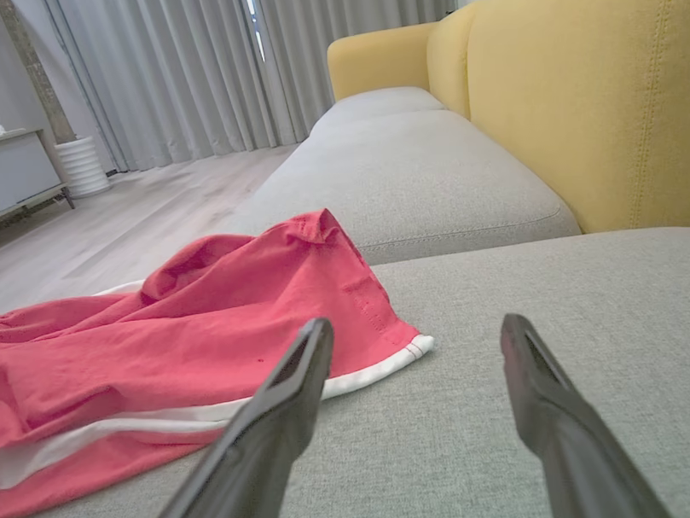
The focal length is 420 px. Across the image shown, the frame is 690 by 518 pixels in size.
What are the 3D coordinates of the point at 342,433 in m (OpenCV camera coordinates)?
(-0.002, 0.090, 0.212)

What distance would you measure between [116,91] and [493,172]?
3.736 metres

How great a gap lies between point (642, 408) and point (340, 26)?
11.769 ft

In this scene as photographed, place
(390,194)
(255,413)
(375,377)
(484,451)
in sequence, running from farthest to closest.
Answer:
(390,194)
(375,377)
(484,451)
(255,413)

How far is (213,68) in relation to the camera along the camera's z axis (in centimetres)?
351.2

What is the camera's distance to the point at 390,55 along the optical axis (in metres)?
2.530

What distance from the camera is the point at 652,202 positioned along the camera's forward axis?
469 millimetres

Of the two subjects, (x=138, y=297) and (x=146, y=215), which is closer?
(x=138, y=297)

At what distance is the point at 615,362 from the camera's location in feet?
0.706

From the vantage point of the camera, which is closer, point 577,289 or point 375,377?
point 375,377

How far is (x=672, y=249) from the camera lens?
0.333 metres

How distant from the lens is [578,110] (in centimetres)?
56.5

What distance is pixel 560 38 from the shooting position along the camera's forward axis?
61.6cm

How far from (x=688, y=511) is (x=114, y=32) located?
4170 mm

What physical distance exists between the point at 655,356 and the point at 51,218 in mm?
3204

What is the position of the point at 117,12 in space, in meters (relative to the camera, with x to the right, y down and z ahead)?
(-1.626, -1.774, 3.413)

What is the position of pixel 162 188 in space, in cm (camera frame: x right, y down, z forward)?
(-114.5, -44.2, 292.8)

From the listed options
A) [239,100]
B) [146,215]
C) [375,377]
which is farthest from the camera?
[239,100]

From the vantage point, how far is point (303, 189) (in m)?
0.754

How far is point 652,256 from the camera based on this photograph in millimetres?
325

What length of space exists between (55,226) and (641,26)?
9.328ft

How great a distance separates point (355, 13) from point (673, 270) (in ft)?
11.343
